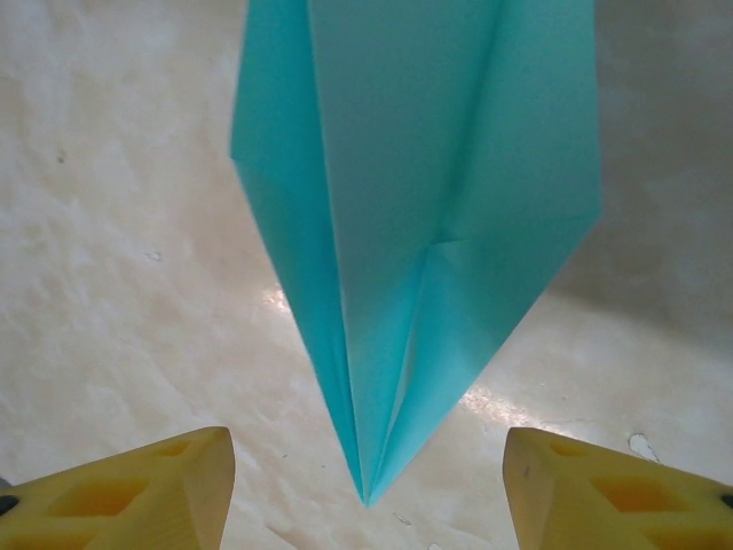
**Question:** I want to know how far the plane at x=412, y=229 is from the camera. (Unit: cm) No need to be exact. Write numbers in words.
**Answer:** twelve centimetres

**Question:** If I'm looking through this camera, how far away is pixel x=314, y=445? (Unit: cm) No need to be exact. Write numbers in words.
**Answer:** seventeen centimetres

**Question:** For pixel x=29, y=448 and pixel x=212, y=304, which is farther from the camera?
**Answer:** pixel x=29, y=448

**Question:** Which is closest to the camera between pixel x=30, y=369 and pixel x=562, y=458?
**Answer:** pixel x=562, y=458

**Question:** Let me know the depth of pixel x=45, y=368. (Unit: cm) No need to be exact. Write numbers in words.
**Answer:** twenty-two centimetres

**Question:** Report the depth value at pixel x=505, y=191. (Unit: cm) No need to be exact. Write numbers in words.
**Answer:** eleven centimetres

